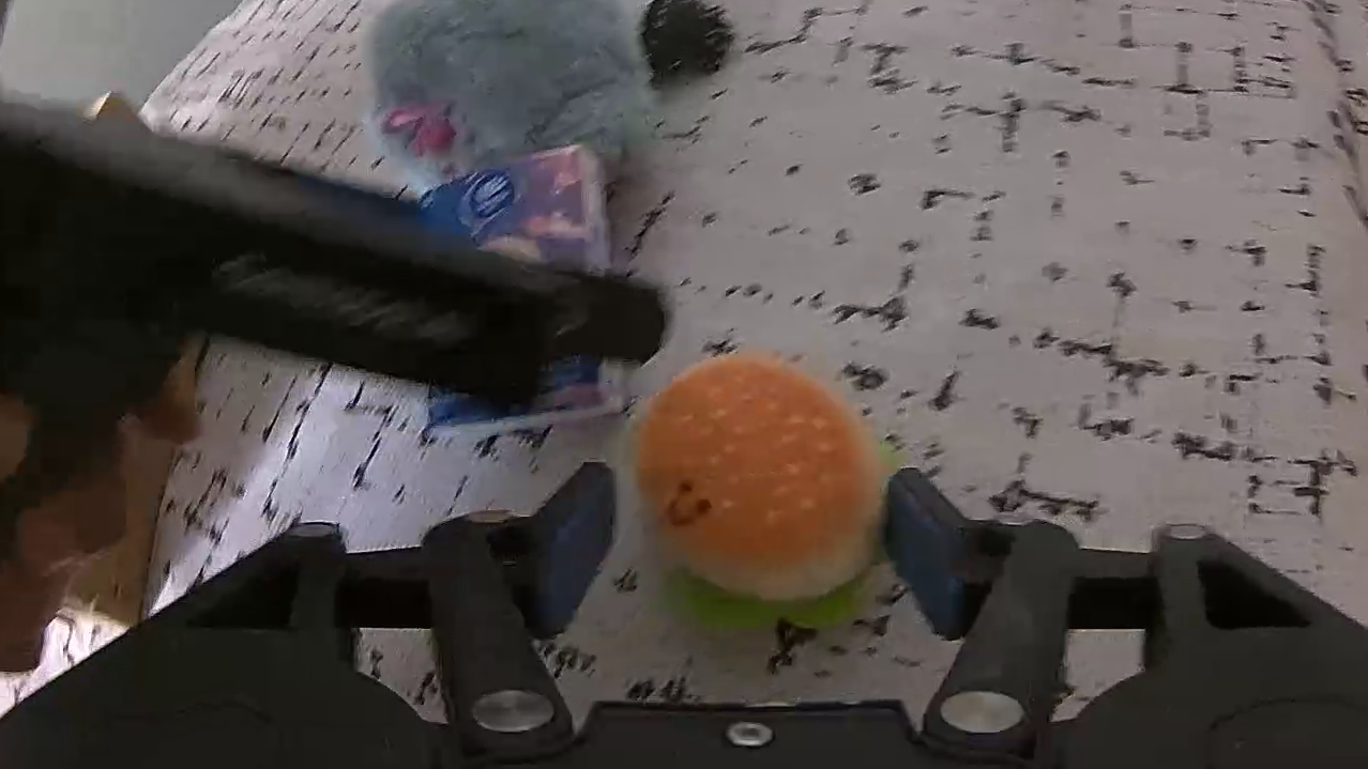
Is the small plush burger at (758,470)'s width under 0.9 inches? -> No
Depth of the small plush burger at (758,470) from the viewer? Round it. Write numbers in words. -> Five inches
